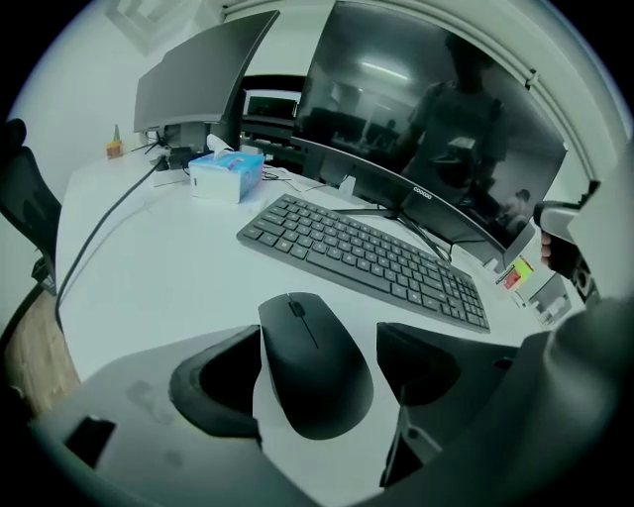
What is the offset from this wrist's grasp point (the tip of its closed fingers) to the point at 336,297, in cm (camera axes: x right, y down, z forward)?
(1.1, -0.6, 4.2)

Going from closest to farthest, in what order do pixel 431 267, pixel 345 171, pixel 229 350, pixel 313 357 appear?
pixel 229 350
pixel 313 357
pixel 431 267
pixel 345 171

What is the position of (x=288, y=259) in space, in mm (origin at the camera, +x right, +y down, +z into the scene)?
(-32, 8, 161)

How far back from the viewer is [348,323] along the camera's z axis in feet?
0.438

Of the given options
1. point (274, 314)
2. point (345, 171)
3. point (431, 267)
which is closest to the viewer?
point (274, 314)

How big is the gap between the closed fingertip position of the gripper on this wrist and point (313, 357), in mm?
31

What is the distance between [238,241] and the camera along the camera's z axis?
6.77 inches

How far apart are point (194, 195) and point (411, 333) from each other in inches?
14.00

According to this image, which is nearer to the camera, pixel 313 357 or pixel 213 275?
pixel 313 357

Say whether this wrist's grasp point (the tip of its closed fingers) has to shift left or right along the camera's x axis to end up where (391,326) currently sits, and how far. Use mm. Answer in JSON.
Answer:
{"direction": "right", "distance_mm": 45}

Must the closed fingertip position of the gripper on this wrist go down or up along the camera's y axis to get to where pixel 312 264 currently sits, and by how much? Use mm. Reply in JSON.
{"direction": "up", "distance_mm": 40}

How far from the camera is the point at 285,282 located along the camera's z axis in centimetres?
15.0

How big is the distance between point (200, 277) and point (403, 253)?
0.266 metres

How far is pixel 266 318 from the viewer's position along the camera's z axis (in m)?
0.112

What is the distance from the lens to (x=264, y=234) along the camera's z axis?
17.5 centimetres

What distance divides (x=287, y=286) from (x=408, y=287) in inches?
5.92

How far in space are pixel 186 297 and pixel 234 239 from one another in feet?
0.294

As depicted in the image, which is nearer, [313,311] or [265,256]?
[313,311]

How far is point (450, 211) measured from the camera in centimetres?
25.9

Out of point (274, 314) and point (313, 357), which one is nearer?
point (313, 357)

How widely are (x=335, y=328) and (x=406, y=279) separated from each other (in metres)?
0.128

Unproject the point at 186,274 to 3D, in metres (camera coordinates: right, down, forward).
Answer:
(-0.131, 0.022, 0.120)

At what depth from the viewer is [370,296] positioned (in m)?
0.162

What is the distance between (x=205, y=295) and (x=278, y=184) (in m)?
0.323

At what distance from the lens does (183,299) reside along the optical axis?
0.338 feet

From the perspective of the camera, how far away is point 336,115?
23.1cm

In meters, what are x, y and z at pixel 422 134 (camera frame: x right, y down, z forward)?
(0.193, -0.221, 0.200)
